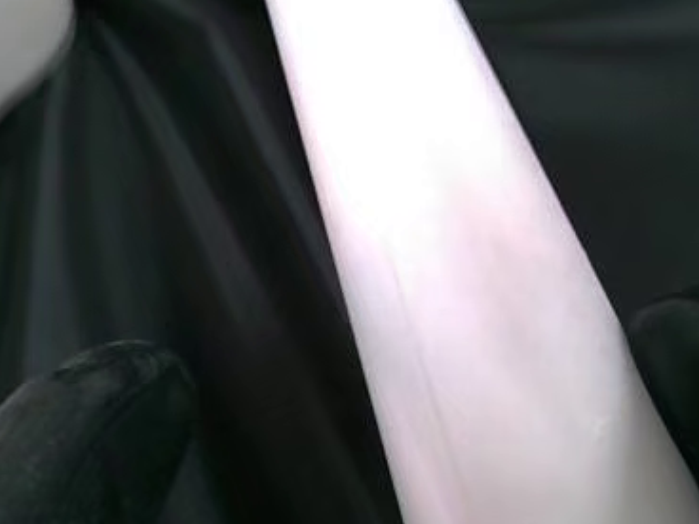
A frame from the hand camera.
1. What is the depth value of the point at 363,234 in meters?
0.108 m
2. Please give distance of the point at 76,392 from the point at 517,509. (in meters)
0.048 m
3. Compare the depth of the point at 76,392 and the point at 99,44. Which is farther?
the point at 99,44
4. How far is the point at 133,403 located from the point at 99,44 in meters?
0.135 m
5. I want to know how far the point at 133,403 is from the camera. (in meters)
0.079 m
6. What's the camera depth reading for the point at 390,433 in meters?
0.095 m
